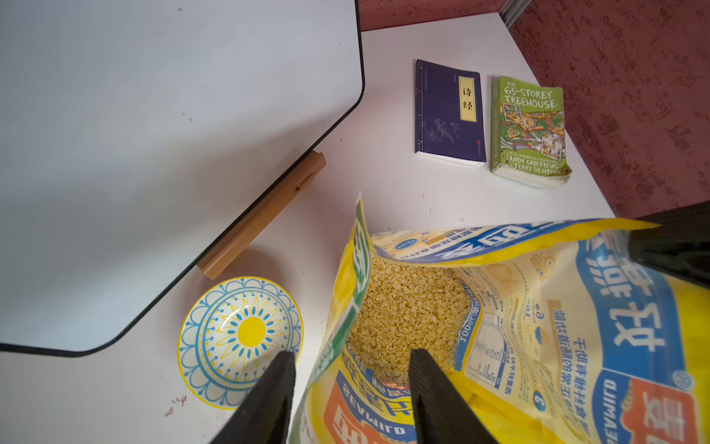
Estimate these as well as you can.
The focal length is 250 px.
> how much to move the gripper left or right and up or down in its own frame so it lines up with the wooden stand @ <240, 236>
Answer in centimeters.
12.5 centimeters to the left, then 5.4 centimeters down
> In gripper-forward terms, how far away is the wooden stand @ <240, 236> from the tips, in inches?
7.0 inches
